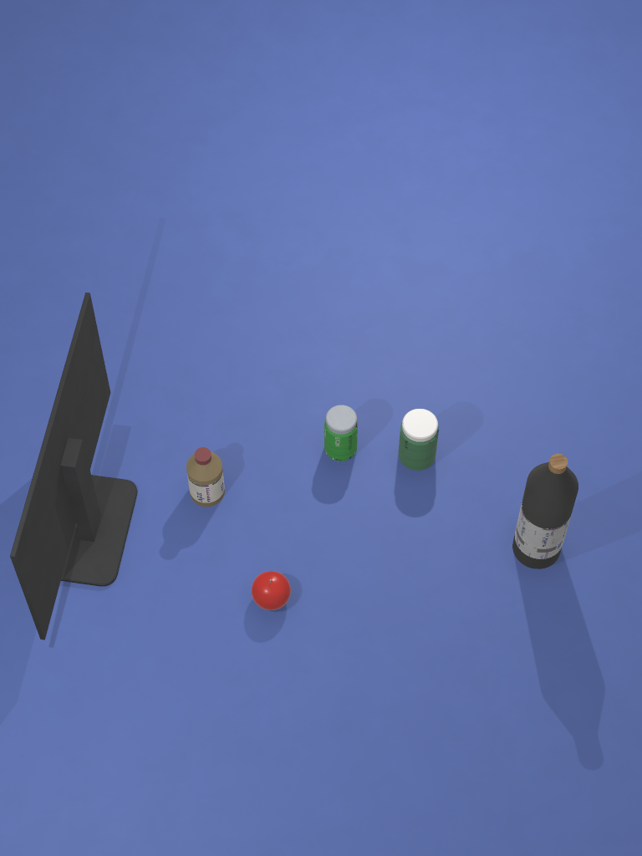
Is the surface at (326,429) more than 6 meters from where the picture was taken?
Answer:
No.
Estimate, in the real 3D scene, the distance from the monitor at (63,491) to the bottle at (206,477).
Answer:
About 0.27 meters.
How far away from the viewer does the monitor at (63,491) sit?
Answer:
About 2.71 meters.
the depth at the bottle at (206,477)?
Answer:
About 2.84 meters.
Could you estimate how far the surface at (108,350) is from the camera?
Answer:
About 3.11 meters.
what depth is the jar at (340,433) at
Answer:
About 2.89 meters.
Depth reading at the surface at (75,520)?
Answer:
About 2.82 meters.
